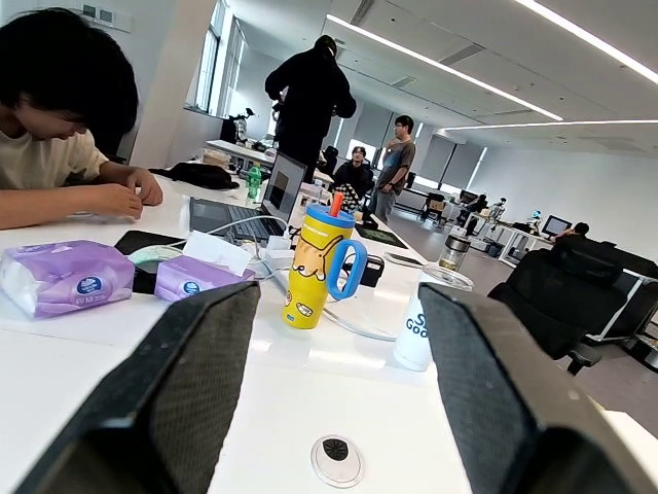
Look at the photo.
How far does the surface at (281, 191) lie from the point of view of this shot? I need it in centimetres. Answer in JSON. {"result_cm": 98.5}
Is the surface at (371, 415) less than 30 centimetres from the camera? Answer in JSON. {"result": false}
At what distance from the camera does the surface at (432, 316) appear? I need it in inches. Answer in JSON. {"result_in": 3.4}
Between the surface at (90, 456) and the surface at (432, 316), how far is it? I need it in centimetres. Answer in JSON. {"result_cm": 7.7}
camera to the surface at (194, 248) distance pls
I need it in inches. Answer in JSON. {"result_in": 20.4}
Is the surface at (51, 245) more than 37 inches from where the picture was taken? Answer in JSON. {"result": false}
